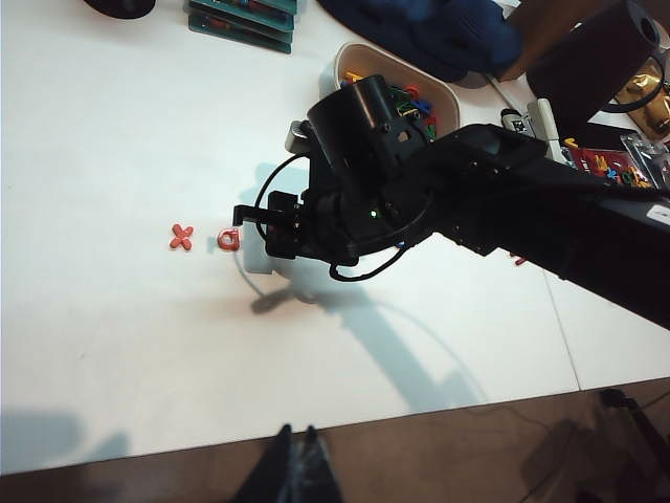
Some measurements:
**What distance is the surface at [102, 401] from the camera at?**
Its depth is about 39.1 centimetres.

**does the surface at [619, 420] sit closer to the lens than the surface at [588, 220] does**
no

**ok so the surface at [9, 286] and the surface at [307, 368], which one is further away from the camera in this shot**
The surface at [307, 368], by depth.

